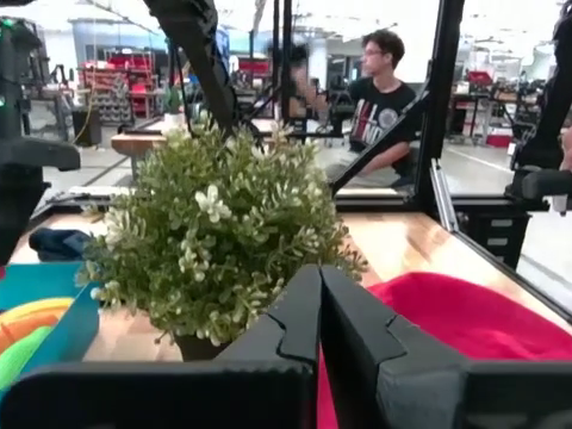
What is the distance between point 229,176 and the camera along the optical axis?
9.54 inches

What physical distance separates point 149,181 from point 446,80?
63.6 centimetres

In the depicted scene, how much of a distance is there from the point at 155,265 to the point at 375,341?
0.198 meters

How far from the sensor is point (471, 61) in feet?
13.860

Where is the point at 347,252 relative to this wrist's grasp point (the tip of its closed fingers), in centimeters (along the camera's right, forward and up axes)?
(2.9, 14.5, -0.5)

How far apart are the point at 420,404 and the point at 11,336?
1.297 feet

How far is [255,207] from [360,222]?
0.517 metres

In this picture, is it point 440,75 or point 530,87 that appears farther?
point 530,87

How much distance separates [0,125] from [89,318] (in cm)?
18.6

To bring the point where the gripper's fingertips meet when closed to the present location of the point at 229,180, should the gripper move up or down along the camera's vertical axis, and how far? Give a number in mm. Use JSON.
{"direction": "up", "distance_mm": 41}

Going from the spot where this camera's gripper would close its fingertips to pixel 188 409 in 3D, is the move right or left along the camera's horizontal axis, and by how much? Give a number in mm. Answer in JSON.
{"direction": "left", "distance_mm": 20}

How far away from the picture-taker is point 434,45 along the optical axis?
0.685 metres

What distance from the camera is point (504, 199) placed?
821 mm

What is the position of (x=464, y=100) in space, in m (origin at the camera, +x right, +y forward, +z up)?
(2.003, 4.301, 1.278)

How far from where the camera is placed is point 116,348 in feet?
1.226

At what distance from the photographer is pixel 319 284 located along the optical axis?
0.091 m

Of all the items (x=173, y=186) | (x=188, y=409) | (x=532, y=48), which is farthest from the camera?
(x=532, y=48)

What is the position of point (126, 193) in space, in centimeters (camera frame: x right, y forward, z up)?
(-10.3, 25.0, 1.3)

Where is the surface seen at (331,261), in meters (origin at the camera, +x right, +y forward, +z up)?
(0.029, 0.246, -0.030)

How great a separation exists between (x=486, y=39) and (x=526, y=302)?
456.6 centimetres

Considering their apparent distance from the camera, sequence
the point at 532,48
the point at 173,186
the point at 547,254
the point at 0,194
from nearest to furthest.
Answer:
the point at 173,186
the point at 0,194
the point at 547,254
the point at 532,48

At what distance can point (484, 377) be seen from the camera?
35 mm

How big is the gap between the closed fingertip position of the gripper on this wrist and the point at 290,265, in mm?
122

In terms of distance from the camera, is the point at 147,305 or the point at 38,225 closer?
the point at 147,305

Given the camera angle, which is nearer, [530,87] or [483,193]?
[483,193]

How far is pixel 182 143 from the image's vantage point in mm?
244

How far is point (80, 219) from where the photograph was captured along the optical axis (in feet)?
2.303
